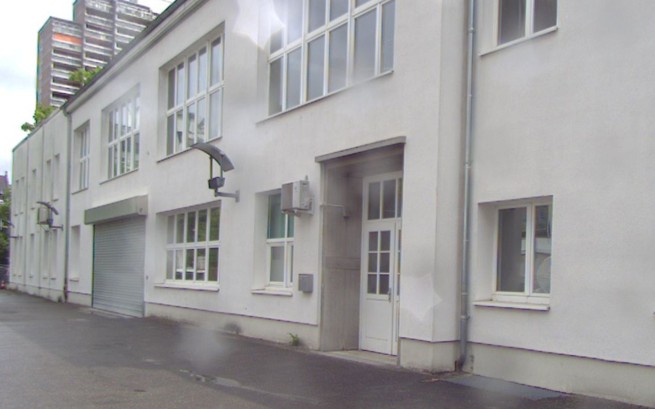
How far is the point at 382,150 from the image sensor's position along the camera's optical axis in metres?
10.9

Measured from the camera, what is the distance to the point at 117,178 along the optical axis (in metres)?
23.3

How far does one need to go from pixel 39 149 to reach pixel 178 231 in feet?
55.9

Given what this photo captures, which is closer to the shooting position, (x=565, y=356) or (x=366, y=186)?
(x=565, y=356)

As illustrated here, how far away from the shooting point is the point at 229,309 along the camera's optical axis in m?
15.2

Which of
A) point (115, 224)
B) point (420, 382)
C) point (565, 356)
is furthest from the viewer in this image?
point (115, 224)

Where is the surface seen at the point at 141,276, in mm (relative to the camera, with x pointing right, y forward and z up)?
(-5912, 20494, -2205)

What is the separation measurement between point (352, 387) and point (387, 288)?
2019 mm

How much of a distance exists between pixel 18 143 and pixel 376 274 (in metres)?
35.0

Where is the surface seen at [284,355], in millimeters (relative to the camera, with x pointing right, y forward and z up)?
(-747, 10764, -2462)

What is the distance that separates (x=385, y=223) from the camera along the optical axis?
1187 centimetres

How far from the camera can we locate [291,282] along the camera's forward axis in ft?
42.1

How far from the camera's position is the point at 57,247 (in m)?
30.4

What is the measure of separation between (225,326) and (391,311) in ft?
17.5

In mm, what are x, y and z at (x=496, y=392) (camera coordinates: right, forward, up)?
(2338, 8730, -2500)

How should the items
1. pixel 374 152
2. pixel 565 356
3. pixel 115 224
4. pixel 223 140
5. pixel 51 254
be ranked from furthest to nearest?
pixel 51 254 → pixel 115 224 → pixel 223 140 → pixel 374 152 → pixel 565 356

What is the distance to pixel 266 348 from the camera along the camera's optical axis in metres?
11.8

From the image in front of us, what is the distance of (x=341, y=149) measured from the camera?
11534mm

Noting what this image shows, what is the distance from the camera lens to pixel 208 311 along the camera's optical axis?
1622cm

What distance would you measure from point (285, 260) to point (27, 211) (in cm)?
2847

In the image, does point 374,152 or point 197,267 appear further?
point 197,267

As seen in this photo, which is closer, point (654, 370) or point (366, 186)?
point (654, 370)

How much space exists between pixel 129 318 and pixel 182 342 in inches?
230
